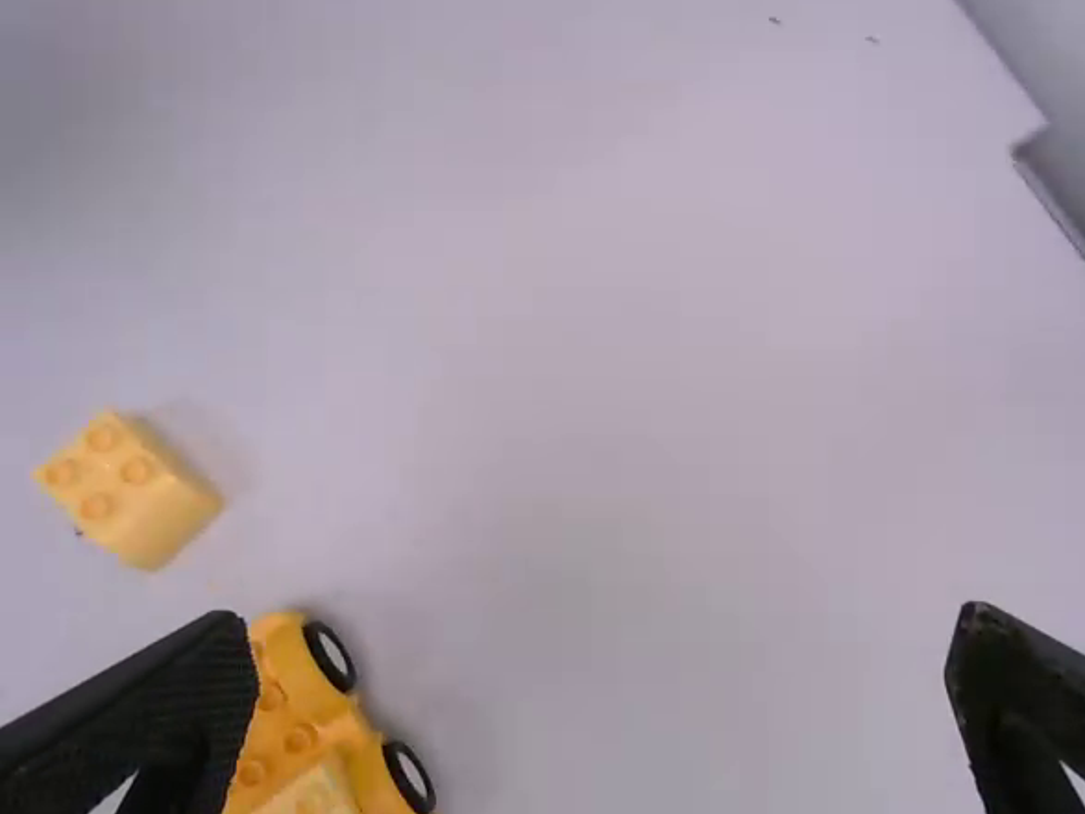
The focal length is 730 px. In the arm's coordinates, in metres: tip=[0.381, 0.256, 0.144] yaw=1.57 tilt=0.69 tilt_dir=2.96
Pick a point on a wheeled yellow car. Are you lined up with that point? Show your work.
Wheeled yellow car: pixel (296, 722)
Spot straight below the gripper: (532, 584)
Offset right in the image ≈ -0.074 m
Offset up in the image ≈ -0.040 m
Image right, in the arm's axes = (cos(yaw), sin(yaw)) = (cos(1.57), sin(1.57)) = (0.001, 1.000)
Image up, in the arm's axes = (-sin(yaw), cos(yaw)) = (-1.000, 0.001)
Move = offset right · image right + offset up · image up = -0.074 · (0.001, 1.000) + (-0.040) · (-1.000, 0.001) = (0.040, -0.074) m
New position = tip + move = (0.381, 0.256) + (0.040, -0.074) = (0.421, 0.182) m
Length of the move = √(0.040² + (-0.074)²) = 0.084 m
Lined up (within 0.02 m)? 0.084 ≥ 0.02, so no
